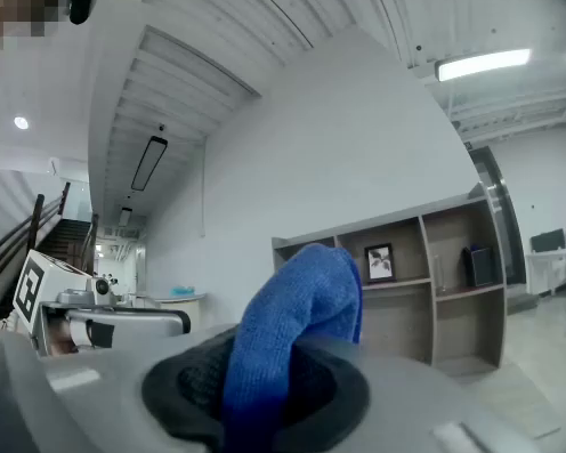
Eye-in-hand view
depth to the spot at 175,298 (cm)	90.8
the spot at 263,265 distance from lens (cm)	108.9
the spot at 239,128 depth (cm)	154.9
more remote of the spot at 247,337 and the spot at 140,217	spot at 140,217
estimated 3D distance, the spot at 247,337 to the spot at 406,138 (cm)	100.0
camera range to the spot at 182,209 (cm)	205.3
